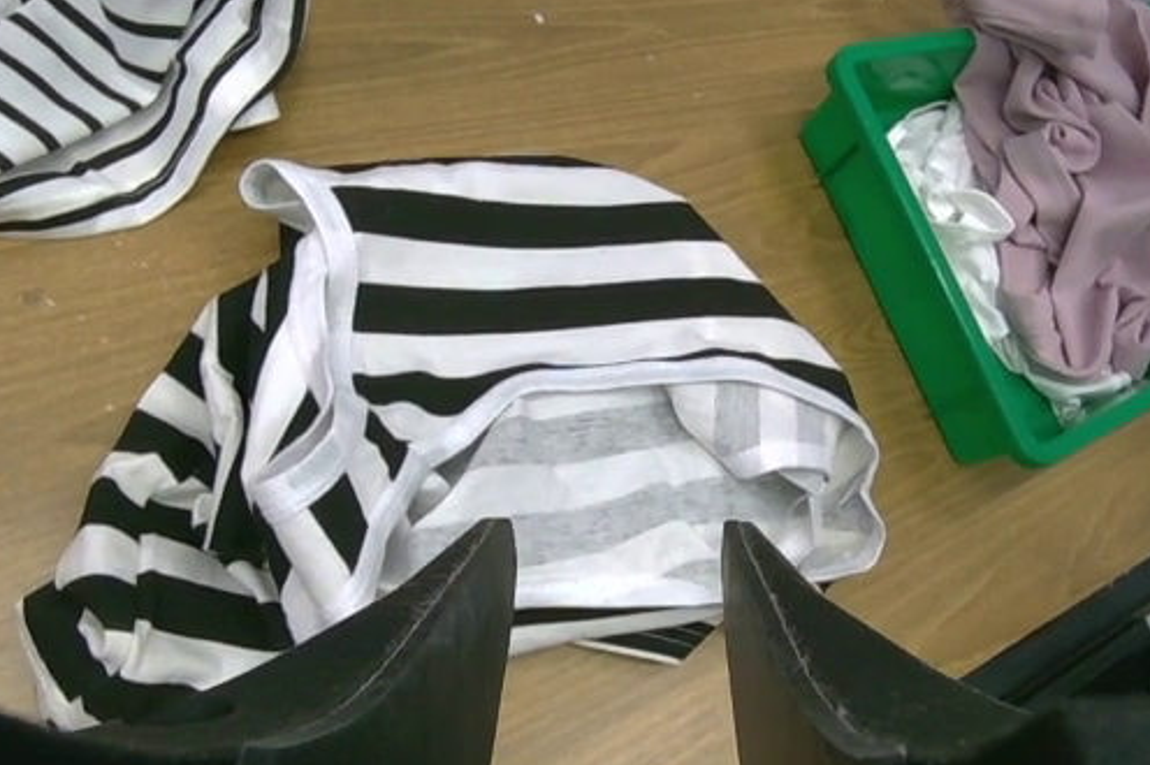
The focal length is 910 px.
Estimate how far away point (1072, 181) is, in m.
0.54
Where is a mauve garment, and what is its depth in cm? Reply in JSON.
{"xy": [1130, 144], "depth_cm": 56.3}
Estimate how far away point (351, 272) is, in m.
0.34
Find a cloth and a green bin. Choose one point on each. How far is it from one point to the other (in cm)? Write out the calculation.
Cloth: at (527, 341), depth ≈ 37.5 cm
Green bin: at (991, 416), depth ≈ 47.7 cm
Gap across the image ≈ 23.1 cm
Depth gap = 47.7 - 37.5 = 10.2 cm
Total distance = √(gap across the image² + depth gap²) = √(23.1² + 10.2²) = 25.3 cm
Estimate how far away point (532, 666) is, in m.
0.39
